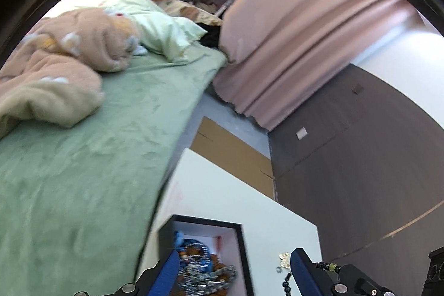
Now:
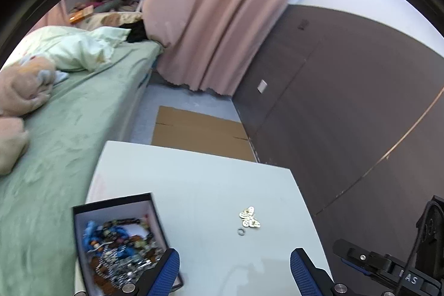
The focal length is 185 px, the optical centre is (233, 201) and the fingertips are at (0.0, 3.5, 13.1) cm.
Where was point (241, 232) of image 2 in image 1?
[279, 270]
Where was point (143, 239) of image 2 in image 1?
[218, 259]
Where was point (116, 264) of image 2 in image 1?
[196, 277]
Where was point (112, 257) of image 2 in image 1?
[195, 270]
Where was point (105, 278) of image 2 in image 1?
[181, 287]
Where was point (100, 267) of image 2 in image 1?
[179, 276]
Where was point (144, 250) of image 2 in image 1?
[221, 270]
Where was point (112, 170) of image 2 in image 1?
[189, 181]
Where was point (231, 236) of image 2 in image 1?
[271, 271]
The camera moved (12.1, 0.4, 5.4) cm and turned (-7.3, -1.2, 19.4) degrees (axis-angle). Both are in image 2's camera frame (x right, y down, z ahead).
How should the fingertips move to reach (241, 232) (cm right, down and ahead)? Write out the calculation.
In image 1: (279, 270)
Lens distortion: too large to triangulate
Depth ≈ 31.0 cm
Right of the camera ≈ 1.4 cm
Down from the camera ≈ 5.4 cm
Offset = (right, down, depth) - fingertips = (1.4, 5.4, 31.0) - (0.0, 3.5, 13.1) = (1.4, 1.9, 17.9) cm
Would the fingertips close on that exact spot? no
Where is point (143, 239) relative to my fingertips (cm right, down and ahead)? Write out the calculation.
In image 1: (218, 259)
Lens distortion: too large to triangulate
Depth ≈ 22.2 cm
Right of the camera ≈ -12.0 cm
Down from the camera ≈ 5.1 cm
Offset = (right, down, depth) - fingertips = (-12.0, 5.1, 22.2) - (0.0, 3.5, 13.1) = (-12.0, 1.6, 9.1) cm
Would the fingertips close on that exact spot? no
